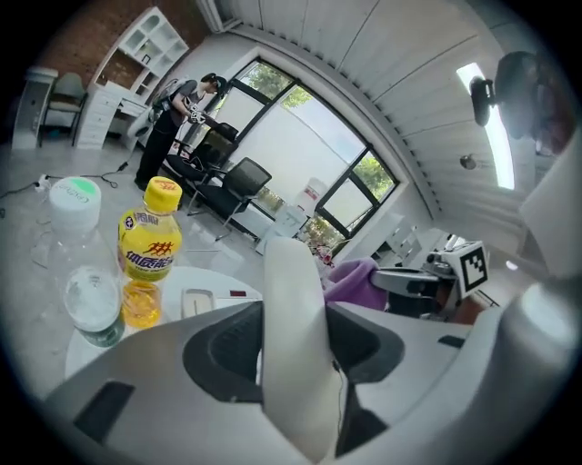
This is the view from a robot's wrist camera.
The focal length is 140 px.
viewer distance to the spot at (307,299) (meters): 0.09
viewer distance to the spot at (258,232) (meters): 2.13
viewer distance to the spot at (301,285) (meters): 0.10
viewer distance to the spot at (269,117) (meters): 1.86
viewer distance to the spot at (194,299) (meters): 0.19
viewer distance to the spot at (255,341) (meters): 0.08
